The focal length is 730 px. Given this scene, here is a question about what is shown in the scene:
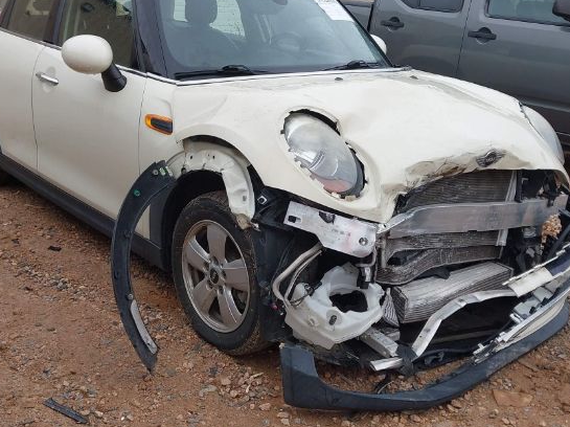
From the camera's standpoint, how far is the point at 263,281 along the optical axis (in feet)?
9.51

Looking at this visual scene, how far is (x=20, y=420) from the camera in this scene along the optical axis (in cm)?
286

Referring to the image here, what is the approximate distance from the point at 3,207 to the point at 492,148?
3581mm

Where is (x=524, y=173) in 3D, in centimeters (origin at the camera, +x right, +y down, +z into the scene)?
(107, -18, 329)

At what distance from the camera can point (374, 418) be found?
9.70 ft

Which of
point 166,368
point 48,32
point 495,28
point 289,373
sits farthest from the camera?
point 495,28

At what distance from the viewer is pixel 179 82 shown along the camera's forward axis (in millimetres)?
3476

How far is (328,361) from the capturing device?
2930mm

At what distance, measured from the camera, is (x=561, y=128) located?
5.88 meters

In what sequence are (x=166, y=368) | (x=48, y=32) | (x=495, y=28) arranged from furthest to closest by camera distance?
(x=495, y=28), (x=48, y=32), (x=166, y=368)

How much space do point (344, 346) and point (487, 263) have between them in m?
0.84

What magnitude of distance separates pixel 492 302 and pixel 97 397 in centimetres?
183

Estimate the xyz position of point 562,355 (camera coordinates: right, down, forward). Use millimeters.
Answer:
(1295, 661, 3470)

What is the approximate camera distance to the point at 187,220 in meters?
3.31

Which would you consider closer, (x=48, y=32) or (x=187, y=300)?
(x=187, y=300)

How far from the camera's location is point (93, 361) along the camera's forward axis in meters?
3.29

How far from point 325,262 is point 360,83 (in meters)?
1.04

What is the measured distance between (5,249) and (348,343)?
2491mm

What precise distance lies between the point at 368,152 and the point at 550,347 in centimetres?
144

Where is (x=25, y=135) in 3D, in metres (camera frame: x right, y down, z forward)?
(-1.66, -0.50, 4.63)

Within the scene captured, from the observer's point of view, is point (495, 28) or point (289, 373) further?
point (495, 28)

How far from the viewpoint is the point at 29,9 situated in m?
4.86
